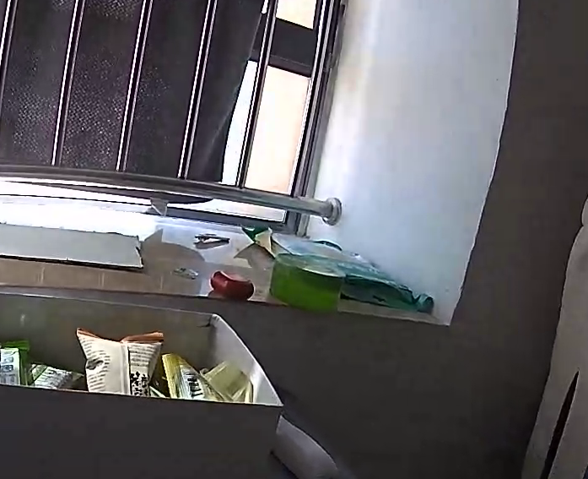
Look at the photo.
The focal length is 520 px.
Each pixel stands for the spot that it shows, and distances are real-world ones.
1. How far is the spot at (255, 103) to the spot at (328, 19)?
327 millimeters
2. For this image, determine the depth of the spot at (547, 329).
975 millimeters
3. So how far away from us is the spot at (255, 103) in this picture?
1073 millimeters
